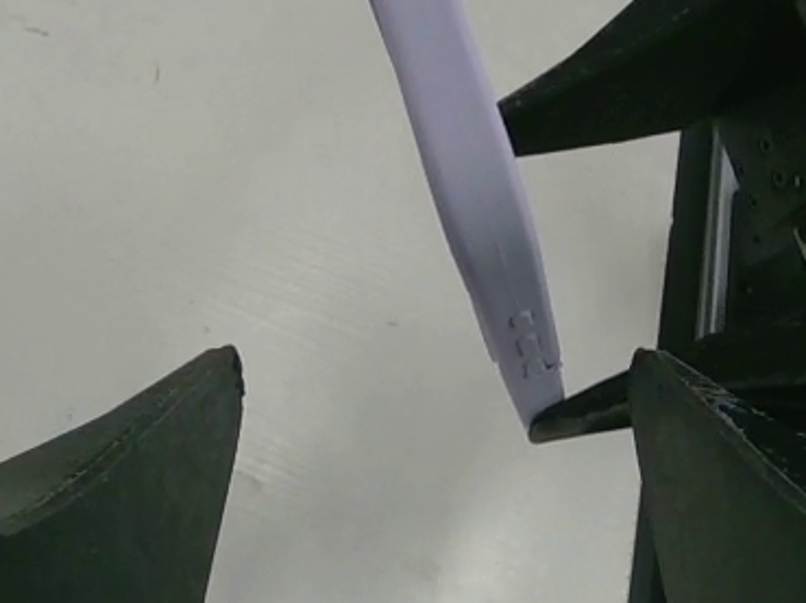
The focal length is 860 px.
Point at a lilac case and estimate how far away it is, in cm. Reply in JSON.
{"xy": [460, 131], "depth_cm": 12.4}
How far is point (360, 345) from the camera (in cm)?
46.7
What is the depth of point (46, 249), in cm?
42.6
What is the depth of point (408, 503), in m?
0.44
